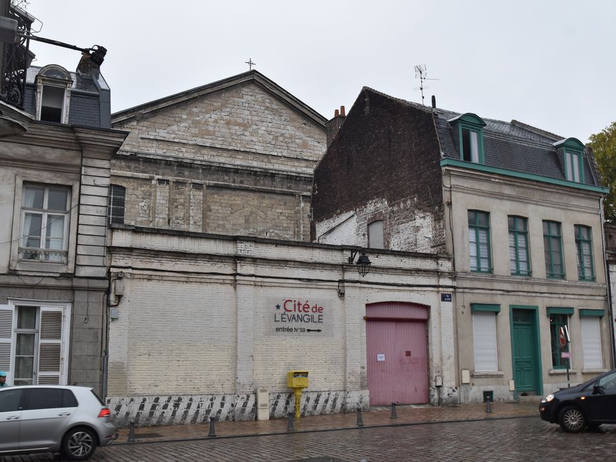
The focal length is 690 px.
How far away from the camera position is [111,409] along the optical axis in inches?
641

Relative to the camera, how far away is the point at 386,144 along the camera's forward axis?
25315 mm

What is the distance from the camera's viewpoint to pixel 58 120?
1761 centimetres

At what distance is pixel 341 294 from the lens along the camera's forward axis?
20.2 metres

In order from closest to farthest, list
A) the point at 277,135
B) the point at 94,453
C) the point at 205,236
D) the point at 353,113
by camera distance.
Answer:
the point at 94,453 → the point at 205,236 → the point at 353,113 → the point at 277,135

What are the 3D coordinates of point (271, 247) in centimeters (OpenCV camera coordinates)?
(-104, 45, 1926)

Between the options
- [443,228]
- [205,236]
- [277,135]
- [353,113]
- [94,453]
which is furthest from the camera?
[277,135]

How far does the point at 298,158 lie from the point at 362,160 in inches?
287

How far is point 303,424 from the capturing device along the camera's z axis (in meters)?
17.2

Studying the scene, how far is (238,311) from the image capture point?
18.4 metres

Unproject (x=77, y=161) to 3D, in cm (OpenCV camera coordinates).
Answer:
(-578, -175, 1717)

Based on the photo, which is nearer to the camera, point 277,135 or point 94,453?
point 94,453

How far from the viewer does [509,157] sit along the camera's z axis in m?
24.6

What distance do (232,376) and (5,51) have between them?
11169 mm

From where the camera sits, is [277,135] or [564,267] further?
[277,135]

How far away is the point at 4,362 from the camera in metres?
15.7

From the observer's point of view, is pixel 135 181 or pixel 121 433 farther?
pixel 135 181

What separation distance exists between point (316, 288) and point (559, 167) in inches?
462

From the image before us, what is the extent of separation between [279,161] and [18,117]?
870 inches

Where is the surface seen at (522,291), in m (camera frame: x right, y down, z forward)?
(7.31, 2.06, 23.62)

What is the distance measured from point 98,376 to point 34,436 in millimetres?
4844

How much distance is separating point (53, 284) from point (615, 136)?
94.1ft

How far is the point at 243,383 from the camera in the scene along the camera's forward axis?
1816 cm
